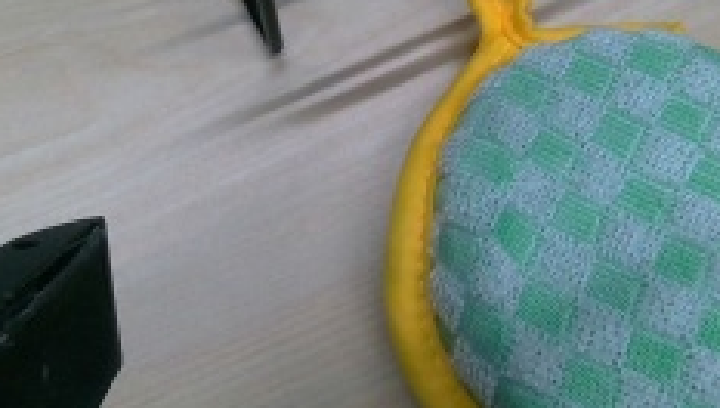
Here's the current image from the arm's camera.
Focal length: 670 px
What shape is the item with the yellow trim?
It has a rounded shape with a curved edge.
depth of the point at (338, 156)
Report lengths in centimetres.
~18.0 cm
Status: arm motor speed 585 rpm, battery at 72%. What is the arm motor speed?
The arm motor speed is 585 rpm.
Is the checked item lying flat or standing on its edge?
It is lying flat on the surface.
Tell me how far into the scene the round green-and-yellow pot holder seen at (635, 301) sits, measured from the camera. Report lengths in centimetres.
~13.9 cm
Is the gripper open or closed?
The gripper is open, with a gap between its black fingers.
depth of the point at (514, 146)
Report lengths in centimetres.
~14.7 cm
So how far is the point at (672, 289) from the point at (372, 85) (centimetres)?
~9.4 cm
